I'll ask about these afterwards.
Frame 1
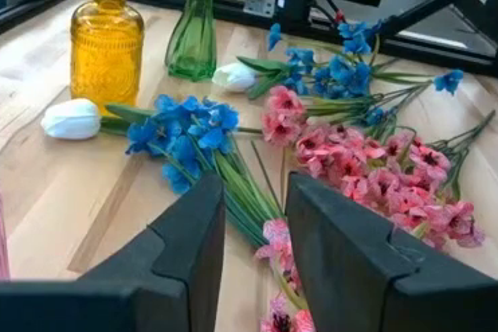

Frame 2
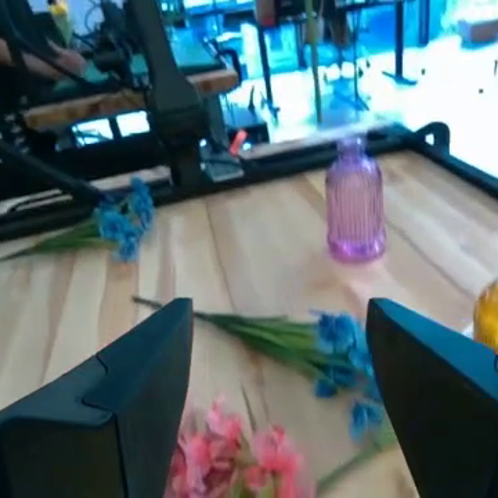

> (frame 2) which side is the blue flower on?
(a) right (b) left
a
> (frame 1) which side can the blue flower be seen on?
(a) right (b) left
a
